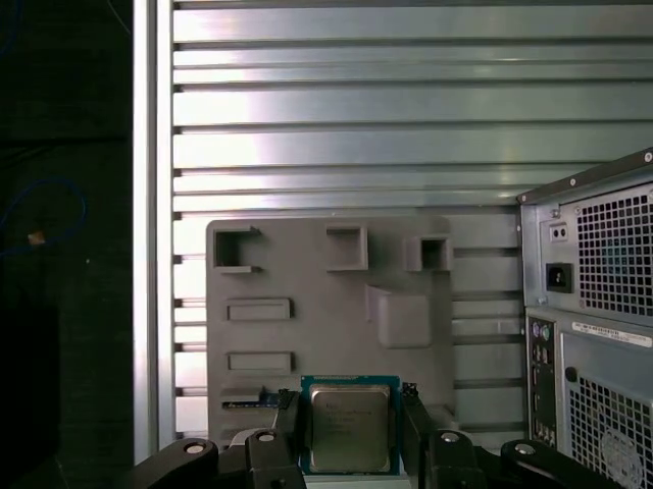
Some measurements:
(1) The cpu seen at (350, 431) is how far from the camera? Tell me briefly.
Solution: Estimated at 14.8 centimetres.
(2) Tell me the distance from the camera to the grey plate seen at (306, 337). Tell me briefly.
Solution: The grey plate seen at (306, 337) sits about 35.8 centimetres away.
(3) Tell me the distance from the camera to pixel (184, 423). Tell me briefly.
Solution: Roughly 36.1 centimetres.
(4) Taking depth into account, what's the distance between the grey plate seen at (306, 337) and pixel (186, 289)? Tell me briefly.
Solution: ~11.8 centimetres
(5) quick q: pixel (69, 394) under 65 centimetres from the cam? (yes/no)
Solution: no
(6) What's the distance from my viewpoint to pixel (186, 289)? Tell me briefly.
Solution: That's 36.7 centimetres.
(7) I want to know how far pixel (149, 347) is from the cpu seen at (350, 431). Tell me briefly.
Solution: About 27.4 centimetres.
